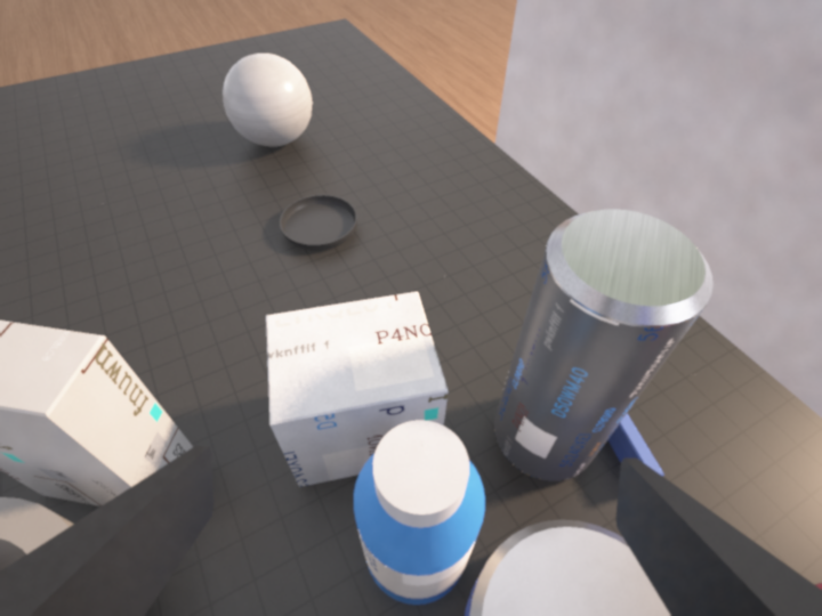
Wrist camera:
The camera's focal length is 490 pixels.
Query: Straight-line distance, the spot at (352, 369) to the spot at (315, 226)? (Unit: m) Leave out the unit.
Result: 0.186
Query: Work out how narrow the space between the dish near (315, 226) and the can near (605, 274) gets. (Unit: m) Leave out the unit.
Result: 0.161
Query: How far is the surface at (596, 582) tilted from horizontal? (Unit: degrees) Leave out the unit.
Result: 0
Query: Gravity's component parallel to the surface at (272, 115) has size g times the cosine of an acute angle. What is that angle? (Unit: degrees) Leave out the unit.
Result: 9
